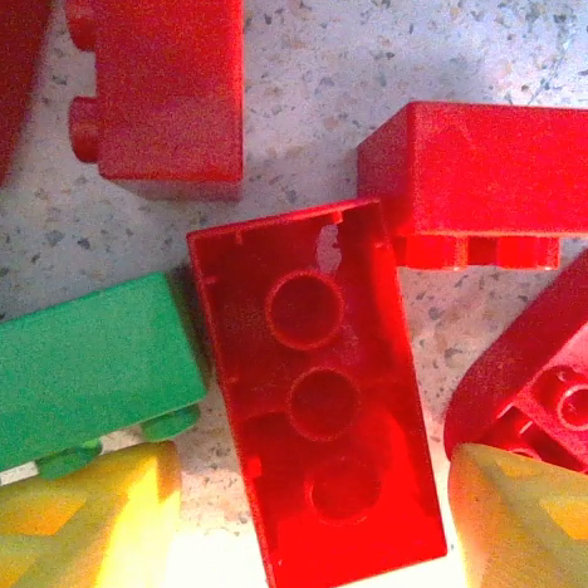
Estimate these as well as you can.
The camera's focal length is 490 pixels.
In the camera frame, which vertical direction should the end effector take to move away from the upside-down red brick at [319, 391]: up or down?
Answer:
down
In this photo, is the gripper on the right or the left side of the green brick at [43, 385]?
Answer:
right
Gripper should avoid the green brick at [43, 385]. Up or down in the image?
Answer:
down
Given that the upside-down red brick at [319, 391] won't move, must the green brick at [43, 385] go left or right to reach it?
Answer:
right
